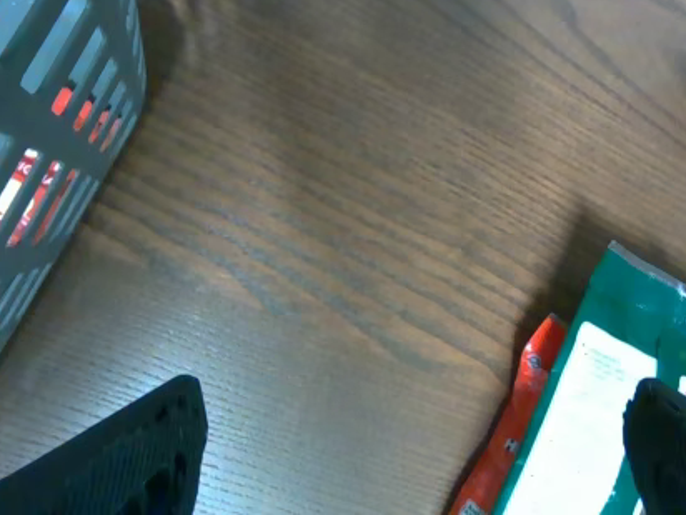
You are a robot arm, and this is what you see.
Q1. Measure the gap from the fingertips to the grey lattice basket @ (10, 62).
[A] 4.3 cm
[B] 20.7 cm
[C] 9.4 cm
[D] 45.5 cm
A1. [C]

